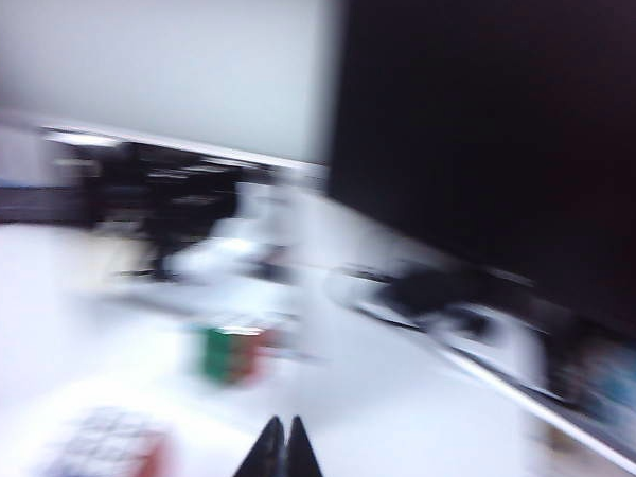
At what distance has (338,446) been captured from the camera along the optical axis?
40.1 cm

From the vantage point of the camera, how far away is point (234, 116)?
69.4 cm

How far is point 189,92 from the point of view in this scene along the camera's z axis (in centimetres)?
70.3

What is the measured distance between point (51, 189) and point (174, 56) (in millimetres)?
326

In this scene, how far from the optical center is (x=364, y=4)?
1.621 ft

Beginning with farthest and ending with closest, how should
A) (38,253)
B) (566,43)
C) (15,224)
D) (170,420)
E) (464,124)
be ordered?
1. (15,224)
2. (38,253)
3. (464,124)
4. (170,420)
5. (566,43)

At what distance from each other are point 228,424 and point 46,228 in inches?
18.09

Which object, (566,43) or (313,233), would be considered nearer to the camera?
(566,43)

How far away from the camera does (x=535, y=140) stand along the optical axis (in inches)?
16.36

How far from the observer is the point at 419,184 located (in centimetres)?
51.7

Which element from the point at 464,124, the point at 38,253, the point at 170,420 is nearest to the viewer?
the point at 170,420

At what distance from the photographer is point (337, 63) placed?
0.54 meters

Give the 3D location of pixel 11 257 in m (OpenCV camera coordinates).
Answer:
(-0.394, 0.024, 0.634)

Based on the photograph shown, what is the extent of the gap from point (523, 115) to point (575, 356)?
28.1 centimetres

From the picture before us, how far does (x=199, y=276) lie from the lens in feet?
2.02

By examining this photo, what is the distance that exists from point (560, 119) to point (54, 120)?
769 millimetres

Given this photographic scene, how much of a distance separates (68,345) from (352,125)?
14.92 inches

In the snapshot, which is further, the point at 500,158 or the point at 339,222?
the point at 339,222

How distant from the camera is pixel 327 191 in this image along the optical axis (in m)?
0.62

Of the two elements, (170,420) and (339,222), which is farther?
(339,222)

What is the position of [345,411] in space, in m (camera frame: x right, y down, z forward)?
(0.024, 0.155, 0.433)

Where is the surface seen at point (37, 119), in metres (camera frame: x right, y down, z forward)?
(-0.470, -0.200, 0.825)

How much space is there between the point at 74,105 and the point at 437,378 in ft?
2.27
